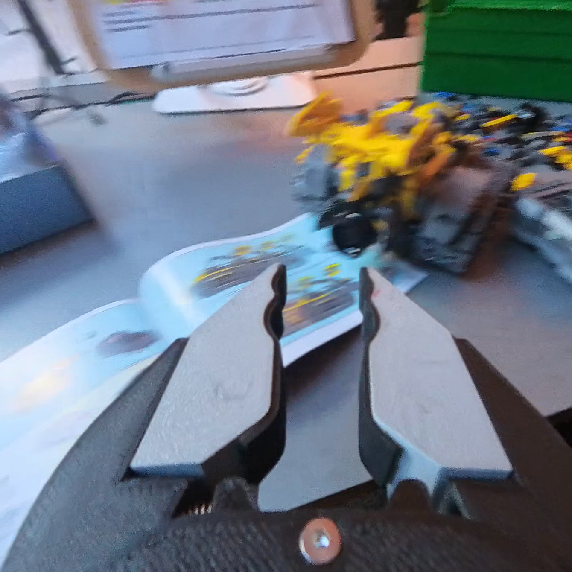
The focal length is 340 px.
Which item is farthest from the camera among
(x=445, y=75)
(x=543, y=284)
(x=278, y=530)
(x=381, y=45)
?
(x=381, y=45)

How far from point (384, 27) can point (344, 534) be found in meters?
2.492

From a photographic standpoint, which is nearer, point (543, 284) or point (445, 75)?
point (543, 284)

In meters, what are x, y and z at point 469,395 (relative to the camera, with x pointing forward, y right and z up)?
(0.072, 0.041, -0.025)

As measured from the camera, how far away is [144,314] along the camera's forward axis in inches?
9.72

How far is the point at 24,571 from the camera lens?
0.053m

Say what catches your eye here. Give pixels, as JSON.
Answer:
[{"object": "open instruction booklet", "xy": [225, 290]}]

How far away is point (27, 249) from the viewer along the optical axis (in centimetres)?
32.6

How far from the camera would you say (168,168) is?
407mm

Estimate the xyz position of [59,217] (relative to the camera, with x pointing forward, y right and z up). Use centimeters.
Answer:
(32.6, -19.2, 5.8)

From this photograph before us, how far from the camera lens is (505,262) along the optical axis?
256 millimetres

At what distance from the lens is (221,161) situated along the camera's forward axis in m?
0.410

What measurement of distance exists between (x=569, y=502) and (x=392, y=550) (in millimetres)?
33

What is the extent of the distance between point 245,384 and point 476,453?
5.1cm

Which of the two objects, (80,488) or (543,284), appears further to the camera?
(543,284)

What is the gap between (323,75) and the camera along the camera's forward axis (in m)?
0.591

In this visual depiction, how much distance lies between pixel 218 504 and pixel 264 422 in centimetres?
1.7

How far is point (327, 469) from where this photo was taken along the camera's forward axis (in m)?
0.171
